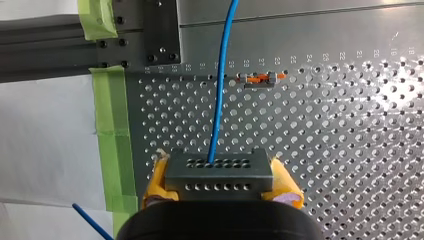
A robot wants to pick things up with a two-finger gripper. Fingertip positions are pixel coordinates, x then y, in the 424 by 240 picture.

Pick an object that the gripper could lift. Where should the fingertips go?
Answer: [[261, 62], [263, 96]]

